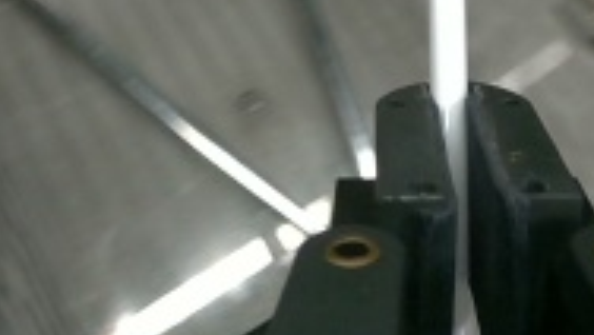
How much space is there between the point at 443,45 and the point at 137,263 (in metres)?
0.138

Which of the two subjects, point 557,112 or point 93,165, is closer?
point 557,112

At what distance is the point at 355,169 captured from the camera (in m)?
0.222

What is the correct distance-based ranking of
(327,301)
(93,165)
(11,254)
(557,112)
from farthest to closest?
(93,165) > (557,112) > (11,254) > (327,301)

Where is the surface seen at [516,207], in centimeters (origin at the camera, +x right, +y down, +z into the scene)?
(2.3, 0.4, 7.1)

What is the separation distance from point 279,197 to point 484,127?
0.439ft

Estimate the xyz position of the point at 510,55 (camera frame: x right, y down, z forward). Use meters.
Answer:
(0.068, -0.035, 0.209)

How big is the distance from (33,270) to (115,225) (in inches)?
0.97

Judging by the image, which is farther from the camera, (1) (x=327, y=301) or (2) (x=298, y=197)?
(2) (x=298, y=197)

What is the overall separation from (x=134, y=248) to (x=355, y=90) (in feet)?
0.281

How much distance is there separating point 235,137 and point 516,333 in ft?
0.533

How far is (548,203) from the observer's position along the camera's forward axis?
7.0 cm

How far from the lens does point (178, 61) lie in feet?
0.773

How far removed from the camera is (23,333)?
15.2cm

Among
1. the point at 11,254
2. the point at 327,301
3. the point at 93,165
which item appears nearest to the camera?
the point at 327,301

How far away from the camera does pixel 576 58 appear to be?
18.1 cm

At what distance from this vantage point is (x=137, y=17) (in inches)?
9.51

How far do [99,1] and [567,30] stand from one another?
0.158 metres

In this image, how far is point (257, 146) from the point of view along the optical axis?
225mm

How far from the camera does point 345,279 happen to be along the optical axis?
6.3 centimetres

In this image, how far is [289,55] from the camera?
0.778ft

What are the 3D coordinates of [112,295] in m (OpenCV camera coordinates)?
(-0.051, 0.036, 0.209)
